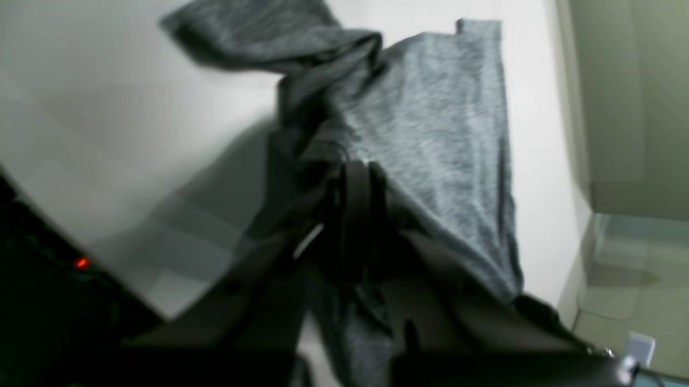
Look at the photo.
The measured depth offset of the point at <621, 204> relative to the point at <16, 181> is 23 inches.
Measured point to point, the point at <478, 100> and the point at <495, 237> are 7 inches apart.
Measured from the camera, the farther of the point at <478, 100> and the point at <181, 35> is the point at <478, 100>.
